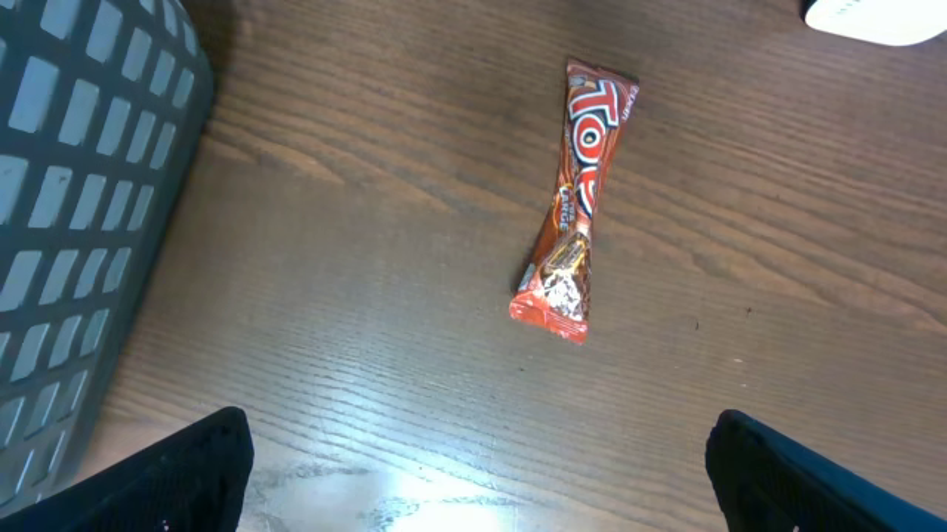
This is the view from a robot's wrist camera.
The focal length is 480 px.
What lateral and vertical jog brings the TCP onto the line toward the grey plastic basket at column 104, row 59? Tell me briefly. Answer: Move the gripper 154 mm left and 63 mm up.
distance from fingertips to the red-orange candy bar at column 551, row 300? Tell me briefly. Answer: It measures 213 mm.
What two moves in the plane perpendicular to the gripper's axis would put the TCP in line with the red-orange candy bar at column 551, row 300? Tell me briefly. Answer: The gripper should go 47 mm right and 80 mm down.
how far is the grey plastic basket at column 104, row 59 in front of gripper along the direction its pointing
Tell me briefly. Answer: The grey plastic basket at column 104, row 59: 144 mm.
